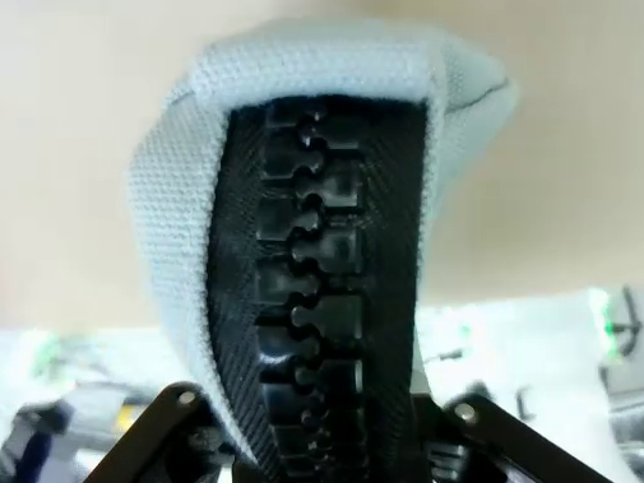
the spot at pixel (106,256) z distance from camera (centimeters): 32
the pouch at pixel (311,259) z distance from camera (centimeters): 6
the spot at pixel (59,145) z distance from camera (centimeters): 25
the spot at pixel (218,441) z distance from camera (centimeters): 10
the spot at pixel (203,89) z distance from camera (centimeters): 7
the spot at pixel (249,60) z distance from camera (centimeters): 6
